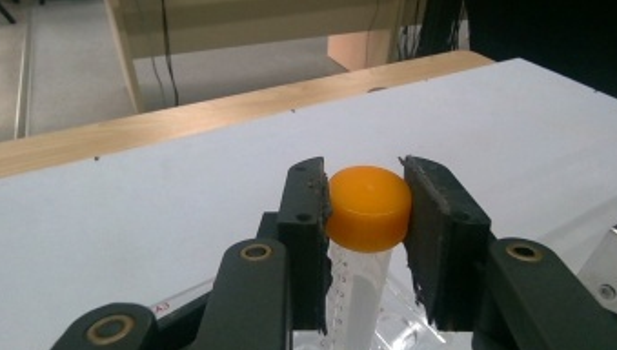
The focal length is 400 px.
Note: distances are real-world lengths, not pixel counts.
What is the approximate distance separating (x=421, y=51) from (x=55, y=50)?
216.7cm

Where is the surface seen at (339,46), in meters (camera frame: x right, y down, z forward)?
(0.177, -0.725, 2.250)

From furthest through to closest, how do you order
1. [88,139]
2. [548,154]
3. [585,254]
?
[88,139], [548,154], [585,254]

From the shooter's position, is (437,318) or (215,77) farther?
(215,77)

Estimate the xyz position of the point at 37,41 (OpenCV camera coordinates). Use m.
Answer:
(-1.689, -0.834, 2.538)

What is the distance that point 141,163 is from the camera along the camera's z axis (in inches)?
13.97

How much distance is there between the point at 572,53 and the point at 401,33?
2.811 ft

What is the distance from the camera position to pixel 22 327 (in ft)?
0.746

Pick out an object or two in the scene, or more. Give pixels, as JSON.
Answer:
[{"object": "clear tube", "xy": [368, 206]}]

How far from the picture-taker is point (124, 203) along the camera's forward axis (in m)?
0.313

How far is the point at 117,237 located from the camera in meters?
0.284

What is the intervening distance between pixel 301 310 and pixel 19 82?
2.512 metres

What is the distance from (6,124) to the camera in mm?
1724

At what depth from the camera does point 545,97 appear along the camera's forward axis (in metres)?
0.496

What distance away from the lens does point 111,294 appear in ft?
0.807

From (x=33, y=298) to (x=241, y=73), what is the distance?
2.017 m

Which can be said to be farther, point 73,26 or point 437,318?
point 73,26

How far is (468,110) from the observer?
18.07 inches
